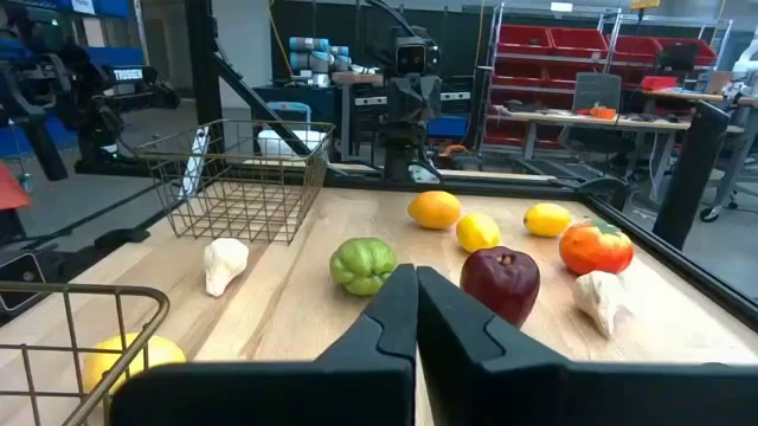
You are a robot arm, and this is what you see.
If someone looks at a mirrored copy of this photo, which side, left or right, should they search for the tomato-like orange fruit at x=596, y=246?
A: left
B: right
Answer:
A: left
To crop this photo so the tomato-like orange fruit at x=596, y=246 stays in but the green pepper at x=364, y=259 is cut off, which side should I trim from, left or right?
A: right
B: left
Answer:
B: left
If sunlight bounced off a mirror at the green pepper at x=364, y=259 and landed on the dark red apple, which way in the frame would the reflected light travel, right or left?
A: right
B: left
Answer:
A: right
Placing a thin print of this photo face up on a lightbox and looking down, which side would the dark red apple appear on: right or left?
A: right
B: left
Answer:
A: right
